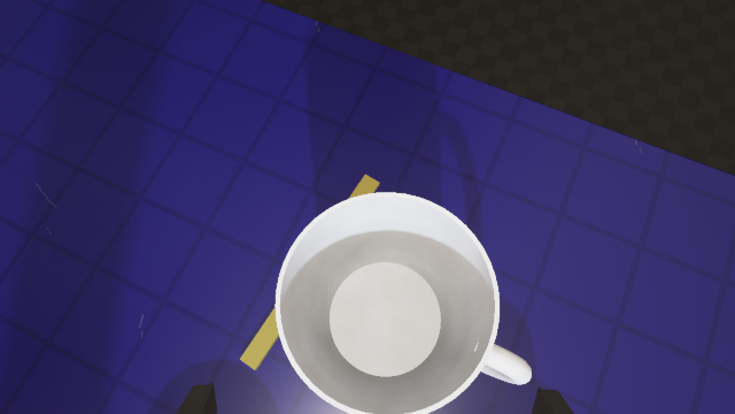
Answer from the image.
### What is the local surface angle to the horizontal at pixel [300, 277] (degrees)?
87

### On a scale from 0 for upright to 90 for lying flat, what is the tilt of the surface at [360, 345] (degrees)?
90

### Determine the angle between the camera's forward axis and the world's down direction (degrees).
18

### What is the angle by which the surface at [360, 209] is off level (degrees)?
88

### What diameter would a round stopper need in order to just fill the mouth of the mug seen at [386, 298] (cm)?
8.9

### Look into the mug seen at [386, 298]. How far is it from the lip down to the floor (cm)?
11.1

